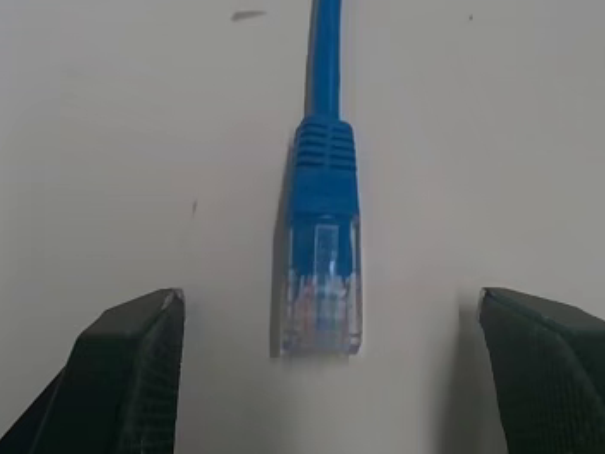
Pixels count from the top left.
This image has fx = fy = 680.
Prompt: What's the camera depth reading for the spot at pixel (116, 423)?
A: 0.066m B: 0.043m
Response: A: 0.066m

Prompt: How far from the camera would you say the spot at pixel (52, 279) is?
A: 0.209m B: 0.107m
Response: B: 0.107m

Prompt: i need the depth for the spot at pixel (136, 300)
A: 0.100m B: 0.049m C: 0.205m
Response: A: 0.100m

Prompt: The spot at pixel (353, 343): how much farther than the spot at pixel (559, 453)?
A: 0.048m B: 0.014m C: 0.026m D: 0.088m
Response: C: 0.026m

